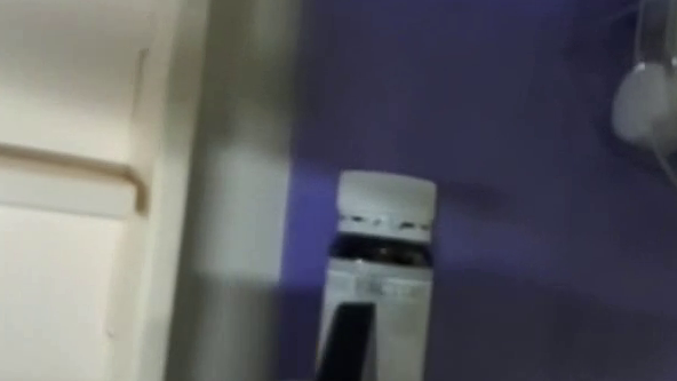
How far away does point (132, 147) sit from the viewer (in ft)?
0.603

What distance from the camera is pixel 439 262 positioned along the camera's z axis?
210 millimetres

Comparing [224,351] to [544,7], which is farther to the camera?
[544,7]

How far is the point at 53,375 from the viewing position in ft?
0.587

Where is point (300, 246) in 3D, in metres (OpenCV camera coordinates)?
(-0.009, 0.013, 0.198)

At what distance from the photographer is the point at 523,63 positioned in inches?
8.64

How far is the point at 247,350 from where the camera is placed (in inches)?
7.60

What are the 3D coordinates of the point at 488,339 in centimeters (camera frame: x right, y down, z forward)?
(3.9, 3.9, 21.5)

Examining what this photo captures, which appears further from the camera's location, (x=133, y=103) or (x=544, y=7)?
(x=544, y=7)

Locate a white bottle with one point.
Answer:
(385, 308)

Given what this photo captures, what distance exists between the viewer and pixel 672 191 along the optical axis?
0.780 ft

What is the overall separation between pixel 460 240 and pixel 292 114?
5.3 centimetres

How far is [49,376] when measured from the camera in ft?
0.587

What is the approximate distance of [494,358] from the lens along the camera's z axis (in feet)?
0.708

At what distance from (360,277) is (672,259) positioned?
11.1 centimetres

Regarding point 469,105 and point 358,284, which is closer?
point 358,284

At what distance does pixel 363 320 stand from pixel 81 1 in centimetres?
9.0

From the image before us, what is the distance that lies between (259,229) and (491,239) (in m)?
0.062
